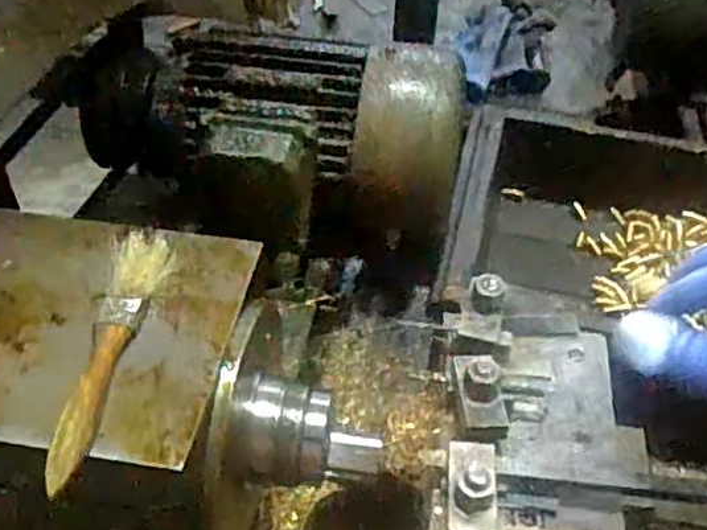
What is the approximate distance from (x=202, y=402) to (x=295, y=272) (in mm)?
367

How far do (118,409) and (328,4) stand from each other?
0.806 meters

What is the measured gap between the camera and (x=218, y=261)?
1.450 feet

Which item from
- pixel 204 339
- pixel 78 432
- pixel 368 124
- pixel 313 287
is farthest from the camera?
pixel 313 287

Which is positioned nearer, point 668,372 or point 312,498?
point 668,372

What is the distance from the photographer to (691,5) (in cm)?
86.4

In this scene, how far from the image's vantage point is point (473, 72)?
2.885 ft

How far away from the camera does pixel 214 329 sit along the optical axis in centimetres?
40.7

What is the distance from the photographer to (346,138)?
660 millimetres

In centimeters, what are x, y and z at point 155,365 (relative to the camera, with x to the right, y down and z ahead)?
(-10.0, 5.1, 38.8)

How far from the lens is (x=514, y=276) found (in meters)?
0.828

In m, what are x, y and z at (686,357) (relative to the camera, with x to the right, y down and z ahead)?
(0.159, 0.044, 0.367)

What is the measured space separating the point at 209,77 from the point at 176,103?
3.9 centimetres

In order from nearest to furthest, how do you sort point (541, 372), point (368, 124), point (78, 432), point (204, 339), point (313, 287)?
point (78, 432) < point (204, 339) < point (541, 372) < point (368, 124) < point (313, 287)

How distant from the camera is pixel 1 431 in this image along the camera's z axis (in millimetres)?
371

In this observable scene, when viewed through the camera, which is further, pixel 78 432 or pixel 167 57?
pixel 167 57

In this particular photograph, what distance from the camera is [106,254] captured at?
17.22 inches

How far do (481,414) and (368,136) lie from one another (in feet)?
0.973

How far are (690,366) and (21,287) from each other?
34.8 centimetres

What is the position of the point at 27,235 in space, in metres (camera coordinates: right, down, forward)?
(-0.189, -0.017, 0.444)

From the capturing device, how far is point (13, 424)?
0.374 m

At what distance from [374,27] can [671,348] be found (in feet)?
2.425

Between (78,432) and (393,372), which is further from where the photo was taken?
(393,372)
